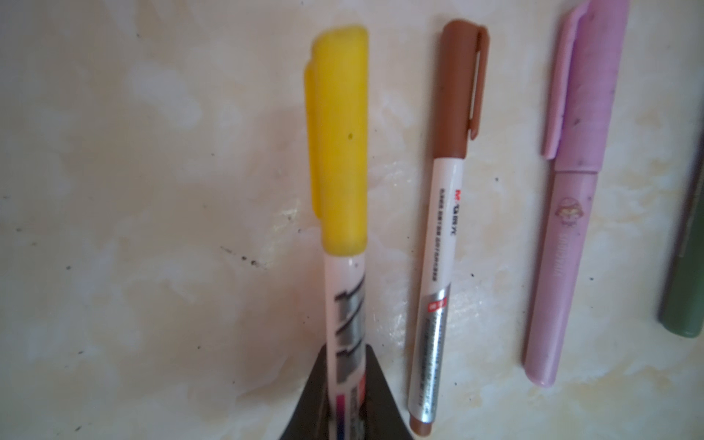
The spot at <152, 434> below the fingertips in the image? Yes.
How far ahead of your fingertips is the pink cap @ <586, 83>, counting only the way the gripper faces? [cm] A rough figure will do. 3 cm.
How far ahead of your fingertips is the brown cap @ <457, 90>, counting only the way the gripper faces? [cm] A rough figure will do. 3 cm.
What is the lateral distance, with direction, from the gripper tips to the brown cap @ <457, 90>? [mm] 38 mm to the right.
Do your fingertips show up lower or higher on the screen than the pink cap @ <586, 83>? Lower.
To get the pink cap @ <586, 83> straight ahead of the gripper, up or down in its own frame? Up.
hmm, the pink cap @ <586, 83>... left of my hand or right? Right.
